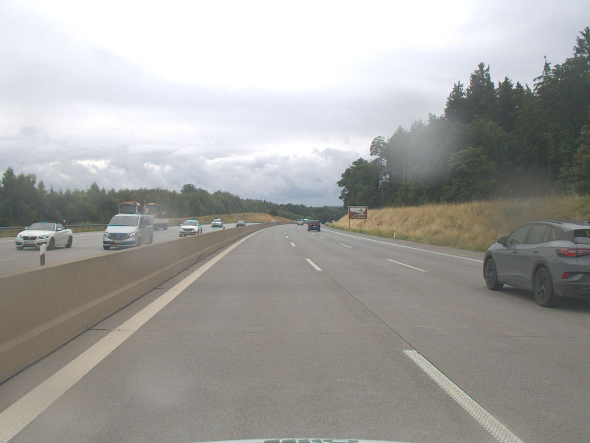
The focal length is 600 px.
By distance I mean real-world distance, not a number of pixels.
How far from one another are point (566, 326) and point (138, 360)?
21.1 feet

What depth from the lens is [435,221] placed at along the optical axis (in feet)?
214

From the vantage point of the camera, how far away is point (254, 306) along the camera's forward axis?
10816mm

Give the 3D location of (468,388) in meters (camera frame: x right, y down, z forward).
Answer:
(1.65, 1.52, 5.74)

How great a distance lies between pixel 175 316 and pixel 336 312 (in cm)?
266

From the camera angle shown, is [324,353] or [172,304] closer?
[324,353]

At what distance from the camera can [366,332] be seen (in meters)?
8.35

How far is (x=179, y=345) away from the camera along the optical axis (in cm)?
727

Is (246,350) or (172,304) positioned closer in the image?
(246,350)

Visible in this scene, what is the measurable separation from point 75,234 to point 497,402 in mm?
31832

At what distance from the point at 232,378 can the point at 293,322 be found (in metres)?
3.32

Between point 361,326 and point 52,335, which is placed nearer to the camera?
point 52,335

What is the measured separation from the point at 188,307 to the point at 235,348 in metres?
3.45

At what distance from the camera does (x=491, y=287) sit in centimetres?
1467

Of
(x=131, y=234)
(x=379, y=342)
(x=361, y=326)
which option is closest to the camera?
(x=379, y=342)

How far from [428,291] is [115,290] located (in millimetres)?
7042

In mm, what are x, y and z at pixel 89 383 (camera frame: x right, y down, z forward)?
(-1927, 1448, 5552)

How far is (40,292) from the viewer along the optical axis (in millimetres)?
6666

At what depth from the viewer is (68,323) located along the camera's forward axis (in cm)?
723

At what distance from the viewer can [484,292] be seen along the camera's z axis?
13.5 meters

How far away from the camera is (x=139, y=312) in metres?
9.71

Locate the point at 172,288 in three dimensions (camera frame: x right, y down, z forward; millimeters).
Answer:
(-2714, 1417, 13153)

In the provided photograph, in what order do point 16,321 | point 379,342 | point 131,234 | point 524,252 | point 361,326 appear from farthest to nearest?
point 131,234 > point 524,252 > point 361,326 > point 379,342 > point 16,321
